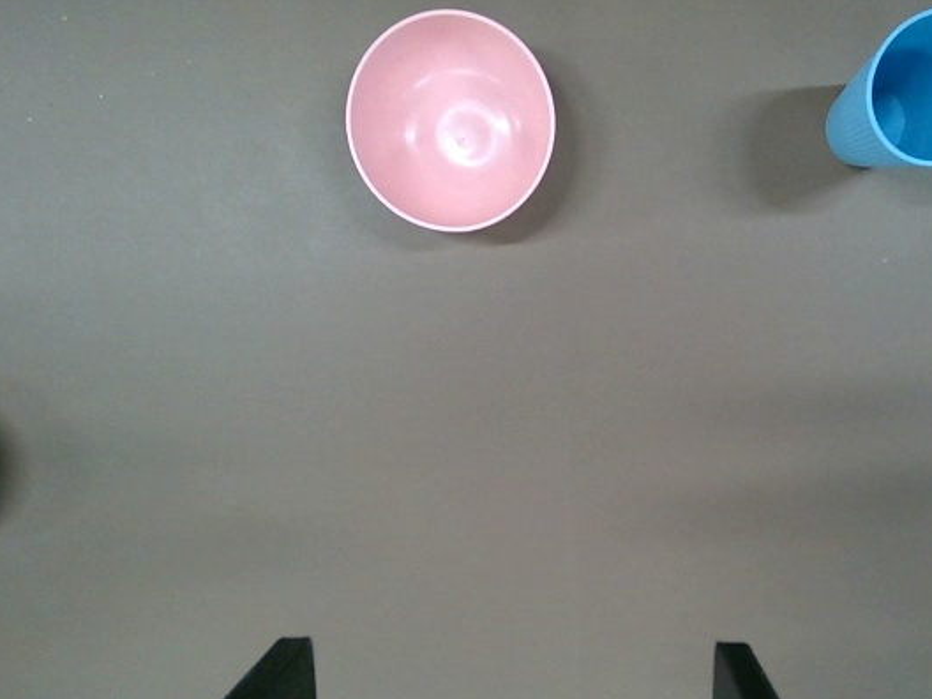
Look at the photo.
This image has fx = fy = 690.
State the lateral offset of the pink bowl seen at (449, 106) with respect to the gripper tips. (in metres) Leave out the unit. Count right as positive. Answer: -0.067
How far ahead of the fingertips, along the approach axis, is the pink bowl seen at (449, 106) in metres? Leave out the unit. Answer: 0.340
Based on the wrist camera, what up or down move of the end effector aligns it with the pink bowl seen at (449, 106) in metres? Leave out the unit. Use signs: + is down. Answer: -0.232
